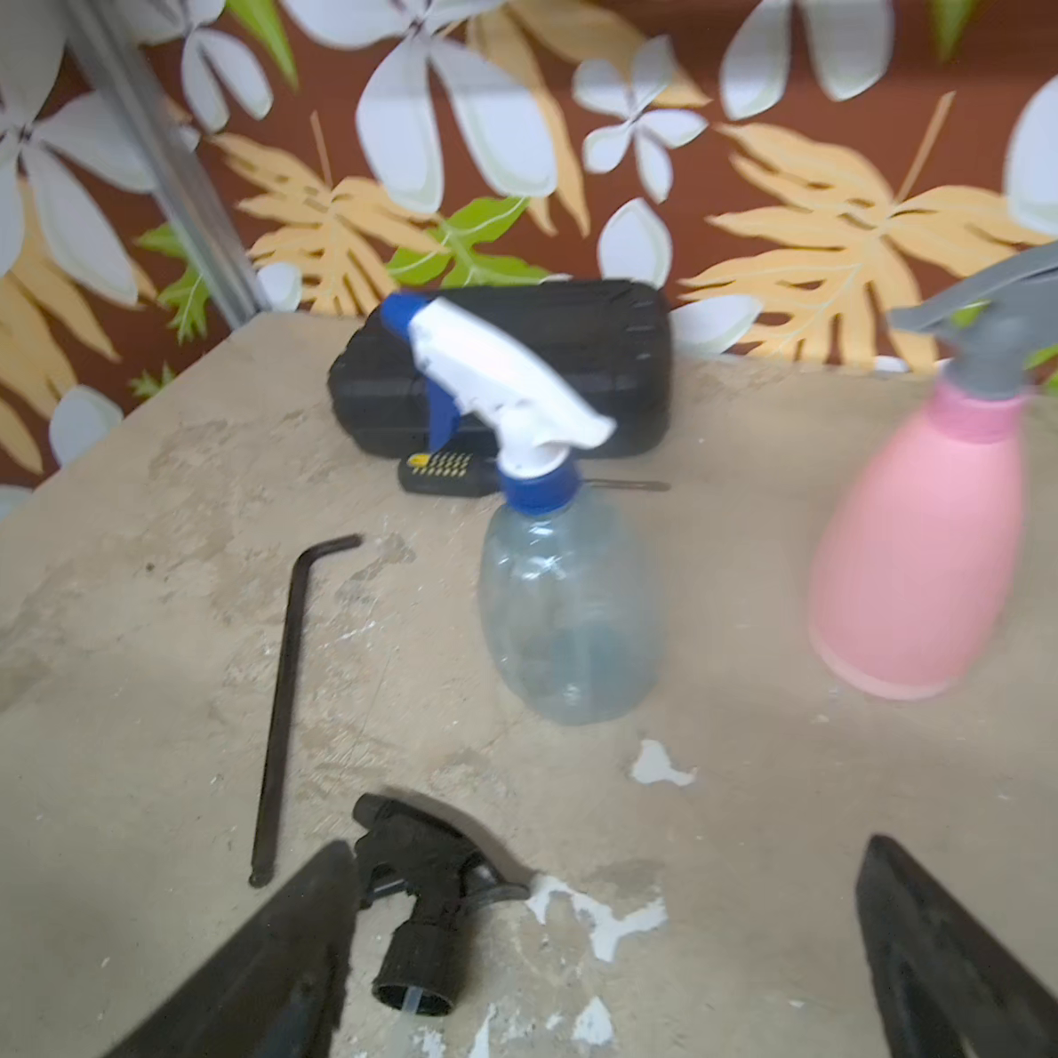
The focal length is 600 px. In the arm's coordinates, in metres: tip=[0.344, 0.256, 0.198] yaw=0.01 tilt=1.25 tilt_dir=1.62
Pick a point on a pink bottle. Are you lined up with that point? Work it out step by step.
Pink bottle: at (925, 531)
Where the gripper would land if lowered straight down: (667, 1047)
Gap right in the image: about 0.115 m
Gap up in the image: about 0.137 m
Image right, in the arm's axes = (cos(yaw), sin(yaw)) = (cos(0.01), sin(0.01)) = (1.000, 0.010)
Image up, in the arm's axes = (-sin(yaw), cos(yaw)) = (-0.010, 1.000)
Move = gap right * image right + gap up * image up = 0.115 * (1.000, 0.010) + 0.137 * (-0.010, 1.000) = (0.114, 0.138) m
Goal = tip + move = (0.344, 0.256) + (0.114, 0.138) = (0.458, 0.394) m
Length of the move = sqrt(0.114^2 + 0.138^2) = 0.179 m
Lined up (within 0.02 m)? 0.179 >= 0.02, so no
